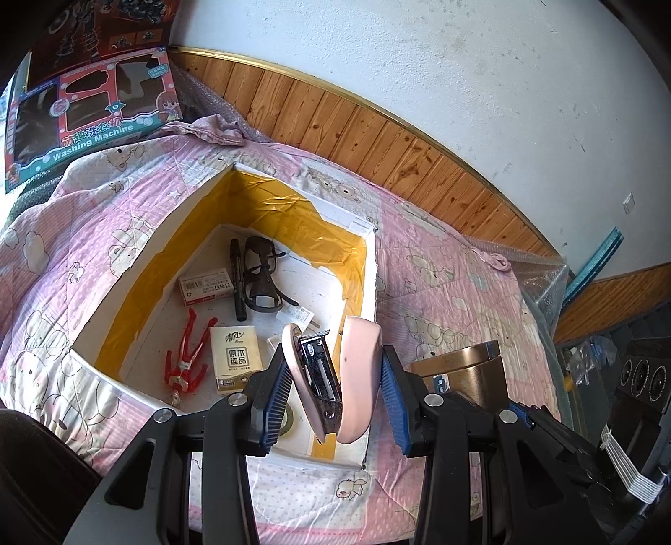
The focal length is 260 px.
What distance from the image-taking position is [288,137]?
64.9cm

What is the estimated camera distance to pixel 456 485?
1.65 inches

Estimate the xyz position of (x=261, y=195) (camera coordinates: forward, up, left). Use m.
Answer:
(0.343, 0.126, 0.105)

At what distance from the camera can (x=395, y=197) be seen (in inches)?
29.03

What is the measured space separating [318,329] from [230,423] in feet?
0.958

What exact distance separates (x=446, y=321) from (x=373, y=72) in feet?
2.110

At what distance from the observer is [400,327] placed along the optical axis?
434 millimetres

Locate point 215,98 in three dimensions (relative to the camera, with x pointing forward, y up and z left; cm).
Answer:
(53.4, 53.1, 34.1)

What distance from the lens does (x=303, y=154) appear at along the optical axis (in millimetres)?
666

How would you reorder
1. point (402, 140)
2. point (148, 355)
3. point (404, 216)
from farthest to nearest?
point (404, 216), point (402, 140), point (148, 355)

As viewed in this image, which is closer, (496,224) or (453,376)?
(453,376)

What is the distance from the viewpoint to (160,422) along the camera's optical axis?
61 millimetres

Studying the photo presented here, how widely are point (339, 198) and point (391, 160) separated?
8.64 inches

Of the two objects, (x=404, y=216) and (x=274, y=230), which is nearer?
(x=274, y=230)

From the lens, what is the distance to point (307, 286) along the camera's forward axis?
0.398 m

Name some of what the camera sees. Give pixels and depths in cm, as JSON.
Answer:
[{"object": "white box", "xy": [369, 277], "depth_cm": 29.6}, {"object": "pink stapler", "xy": [332, 379], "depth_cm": 10.4}]

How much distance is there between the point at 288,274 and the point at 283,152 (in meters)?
0.444

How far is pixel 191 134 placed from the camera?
0.480 metres
